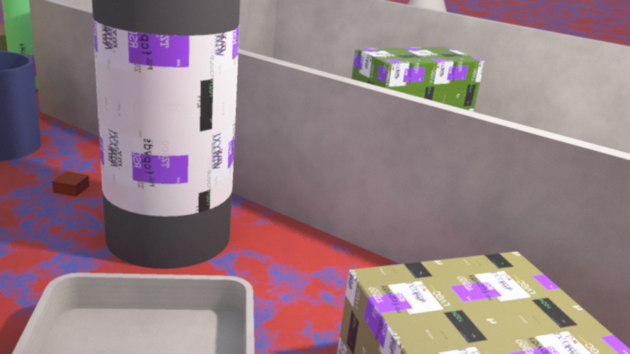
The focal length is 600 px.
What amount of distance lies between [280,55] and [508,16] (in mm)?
961

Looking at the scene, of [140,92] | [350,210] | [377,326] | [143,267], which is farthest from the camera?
[350,210]

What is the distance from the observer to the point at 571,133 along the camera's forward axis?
713 mm

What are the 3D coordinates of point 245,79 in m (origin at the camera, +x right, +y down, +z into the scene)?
(-0.054, -0.076, 0.463)

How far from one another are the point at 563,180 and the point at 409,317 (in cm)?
13.7

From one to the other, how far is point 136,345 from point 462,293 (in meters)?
0.176

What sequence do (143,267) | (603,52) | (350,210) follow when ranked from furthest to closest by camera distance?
(603,52) → (350,210) → (143,267)

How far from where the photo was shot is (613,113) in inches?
26.82

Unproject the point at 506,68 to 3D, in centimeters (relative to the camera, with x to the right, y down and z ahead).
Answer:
(23.5, -13.3, 73.4)

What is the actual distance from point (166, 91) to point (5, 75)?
0.752 ft

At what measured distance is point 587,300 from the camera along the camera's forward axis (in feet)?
1.184

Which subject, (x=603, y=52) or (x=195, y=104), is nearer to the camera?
(x=195, y=104)

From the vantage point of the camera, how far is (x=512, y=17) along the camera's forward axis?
1.640 m

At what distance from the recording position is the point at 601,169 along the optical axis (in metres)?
0.334

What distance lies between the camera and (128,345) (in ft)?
1.061

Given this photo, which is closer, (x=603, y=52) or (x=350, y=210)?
(x=350, y=210)

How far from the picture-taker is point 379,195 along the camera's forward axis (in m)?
0.424

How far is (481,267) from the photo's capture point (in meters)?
0.328

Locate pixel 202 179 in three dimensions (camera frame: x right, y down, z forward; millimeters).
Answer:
(-72, 2, 381)

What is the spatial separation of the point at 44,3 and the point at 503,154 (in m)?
0.460

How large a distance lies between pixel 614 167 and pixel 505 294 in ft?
0.320

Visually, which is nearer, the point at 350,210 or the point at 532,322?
the point at 532,322

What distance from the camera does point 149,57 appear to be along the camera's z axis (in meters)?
0.337
